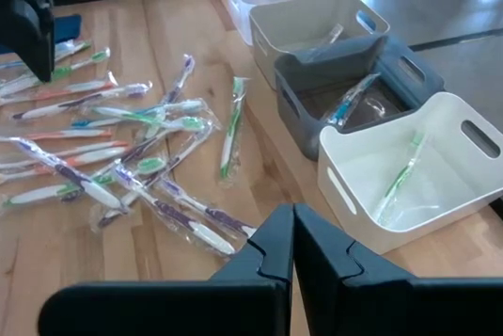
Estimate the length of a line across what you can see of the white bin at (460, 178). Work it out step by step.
Physical span ~ 20.5 cm
Edge pixels: (328, 202), (494, 128)
Span in the image = sqrt((494 - 328)**2 + (202 - 128)**2) = 182 px
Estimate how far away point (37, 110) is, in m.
0.444
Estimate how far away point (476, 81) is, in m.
1.829
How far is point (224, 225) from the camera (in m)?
0.344
